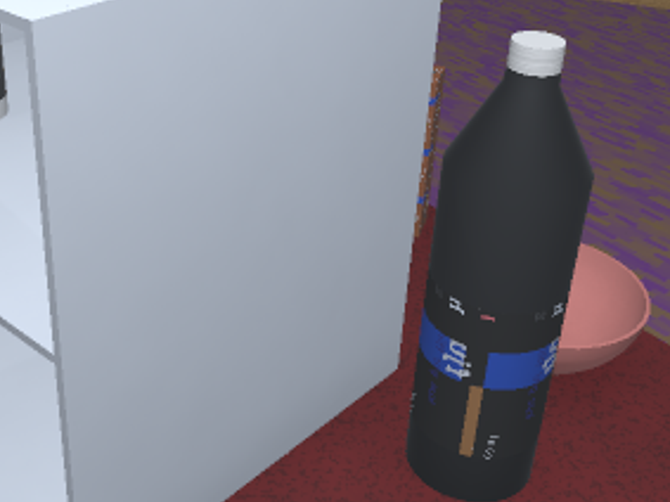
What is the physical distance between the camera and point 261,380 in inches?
25.60

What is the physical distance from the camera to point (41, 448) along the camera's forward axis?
688 mm

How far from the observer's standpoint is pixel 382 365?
782 mm

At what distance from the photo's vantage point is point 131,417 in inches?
21.88

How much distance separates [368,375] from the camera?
0.77 meters

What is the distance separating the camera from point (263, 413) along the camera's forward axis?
0.67 metres
